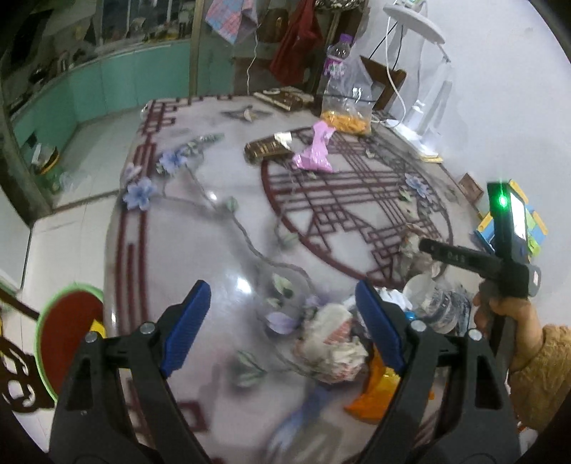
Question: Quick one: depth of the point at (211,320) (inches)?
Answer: 8.1

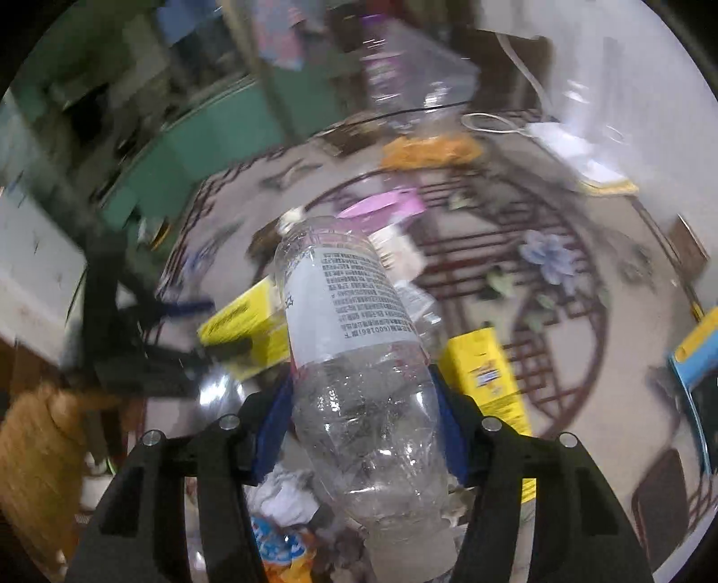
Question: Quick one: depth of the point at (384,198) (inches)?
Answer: 11.7

